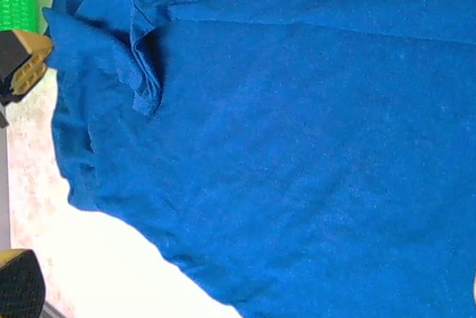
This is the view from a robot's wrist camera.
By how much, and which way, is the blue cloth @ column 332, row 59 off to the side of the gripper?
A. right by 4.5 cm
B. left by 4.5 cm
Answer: A
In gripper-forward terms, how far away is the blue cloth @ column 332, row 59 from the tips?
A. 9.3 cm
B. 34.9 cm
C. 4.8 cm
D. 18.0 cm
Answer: D
